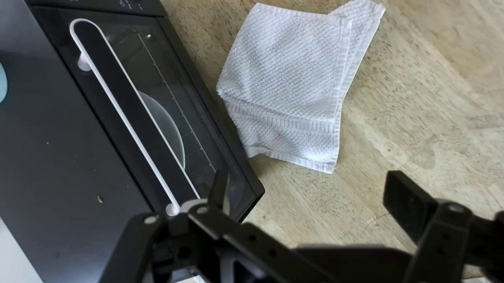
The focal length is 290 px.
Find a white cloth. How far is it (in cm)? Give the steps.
Pixel: (296, 53)
Edge pixels: (229, 53), (347, 90)
Size in the image = √((347 − 229)² + (90 − 53)²) = 124 px
Physical size ≈ 16.4 cm
Distance from the camera = focal length × physical size ÷ size in the image = 290 × 16.4 ÷ 124 = 38.4 cm
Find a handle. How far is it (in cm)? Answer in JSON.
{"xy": [99, 60], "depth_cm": 23.2}
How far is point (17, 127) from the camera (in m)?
0.28
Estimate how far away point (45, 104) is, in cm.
25.9
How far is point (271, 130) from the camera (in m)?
0.41
